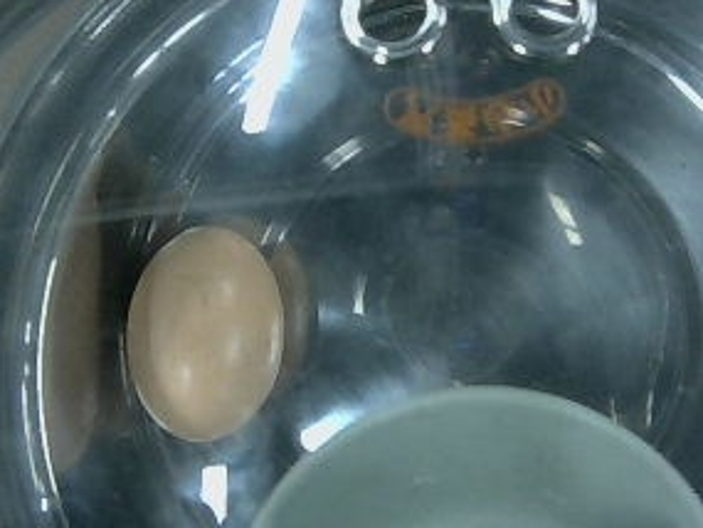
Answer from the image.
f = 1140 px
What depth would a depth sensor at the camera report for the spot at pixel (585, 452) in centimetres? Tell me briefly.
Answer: Close to 16.5 centimetres.
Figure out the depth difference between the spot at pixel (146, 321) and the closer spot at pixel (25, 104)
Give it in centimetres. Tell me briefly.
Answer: The spot at pixel (146, 321) is 5.6 centimetres farther back.
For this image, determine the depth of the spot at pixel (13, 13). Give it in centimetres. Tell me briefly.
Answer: The camera is 20.7 centimetres from the spot at pixel (13, 13).
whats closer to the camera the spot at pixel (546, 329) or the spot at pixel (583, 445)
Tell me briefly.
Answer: The spot at pixel (583, 445) sits closer.
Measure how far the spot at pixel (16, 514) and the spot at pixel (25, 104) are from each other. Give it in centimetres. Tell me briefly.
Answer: Approximately 9.2 centimetres.
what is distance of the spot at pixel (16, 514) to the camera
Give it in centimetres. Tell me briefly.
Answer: 25.6 centimetres or so.
